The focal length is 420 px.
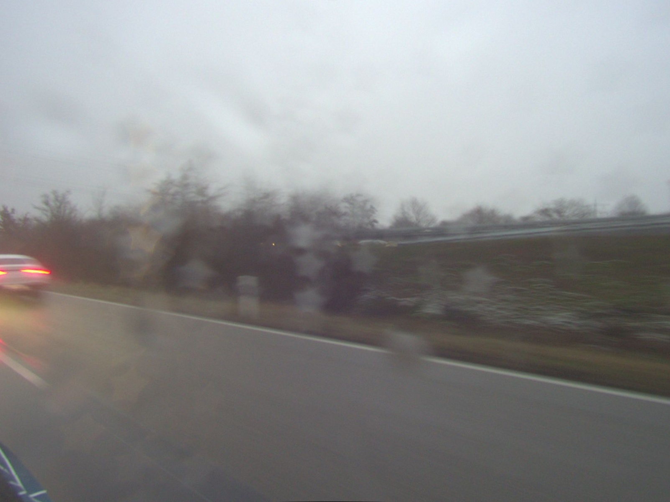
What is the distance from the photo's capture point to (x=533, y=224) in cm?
1909

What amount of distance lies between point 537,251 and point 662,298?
4.66 m

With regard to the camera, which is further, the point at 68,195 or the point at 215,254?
the point at 68,195

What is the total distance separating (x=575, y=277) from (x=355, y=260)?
9721 millimetres

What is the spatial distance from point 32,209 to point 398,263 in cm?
4078

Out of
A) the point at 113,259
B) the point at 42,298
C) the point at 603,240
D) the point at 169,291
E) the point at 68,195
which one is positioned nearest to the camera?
the point at 42,298

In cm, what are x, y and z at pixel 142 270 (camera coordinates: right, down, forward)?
(-987, 99, 2143)

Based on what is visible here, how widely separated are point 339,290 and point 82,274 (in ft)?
63.9

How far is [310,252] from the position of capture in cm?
1707

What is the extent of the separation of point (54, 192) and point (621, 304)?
49449mm

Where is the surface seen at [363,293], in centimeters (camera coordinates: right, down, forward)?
(135, 193, 1965)

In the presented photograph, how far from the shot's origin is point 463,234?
2173 centimetres

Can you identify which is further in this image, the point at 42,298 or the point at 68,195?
the point at 68,195

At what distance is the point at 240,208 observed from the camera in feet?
69.7

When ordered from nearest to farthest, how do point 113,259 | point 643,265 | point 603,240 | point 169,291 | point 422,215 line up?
point 643,265, point 603,240, point 169,291, point 113,259, point 422,215

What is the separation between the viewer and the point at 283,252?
52.3 ft

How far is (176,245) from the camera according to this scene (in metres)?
20.6

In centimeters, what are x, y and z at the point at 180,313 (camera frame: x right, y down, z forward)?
(-407, 161, 1102)

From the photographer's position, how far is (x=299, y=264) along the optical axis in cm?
1745

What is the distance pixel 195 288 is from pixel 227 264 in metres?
1.75

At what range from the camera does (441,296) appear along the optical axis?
16708 mm

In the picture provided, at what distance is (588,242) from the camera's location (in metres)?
15.5

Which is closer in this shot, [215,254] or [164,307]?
[164,307]
